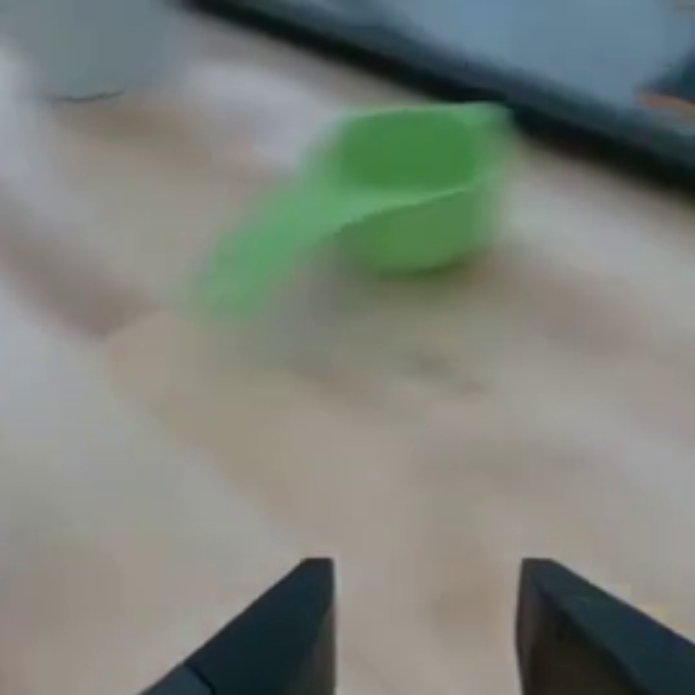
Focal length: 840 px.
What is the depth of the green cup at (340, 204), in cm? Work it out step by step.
Physical span ≈ 10.4 cm
Edges: (236, 229), (505, 167)
Span in the image = sqrt((505 - 236)^2 + (229 - 167)^2) = 276 px
Distance = focal length * physical span / span in the image = 840 * 10.4 / 276 = 31.7 cm
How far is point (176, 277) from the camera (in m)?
0.349
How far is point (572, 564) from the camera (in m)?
0.240
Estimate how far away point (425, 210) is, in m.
0.301
